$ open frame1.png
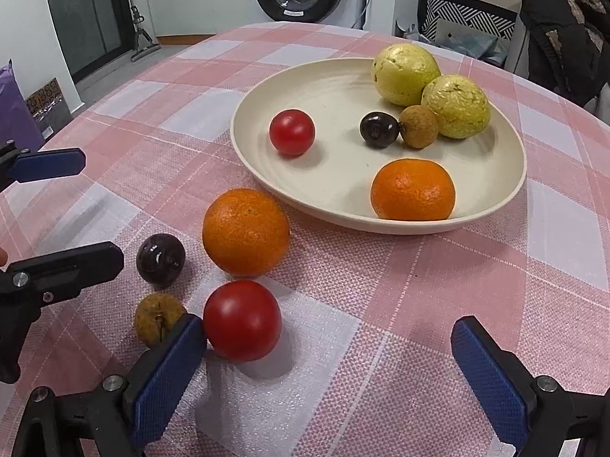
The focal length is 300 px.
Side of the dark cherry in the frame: left.
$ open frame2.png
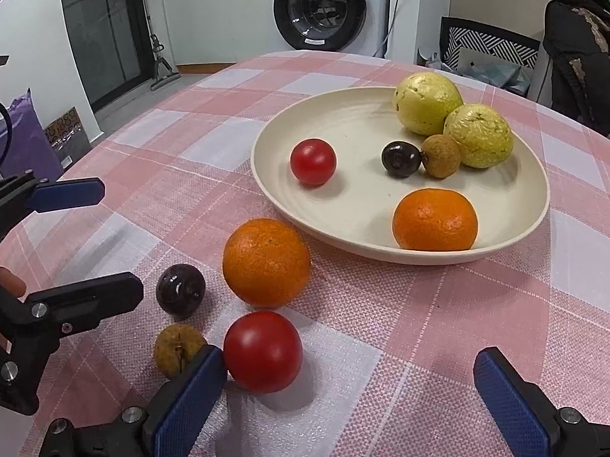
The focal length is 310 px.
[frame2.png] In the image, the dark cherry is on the left.
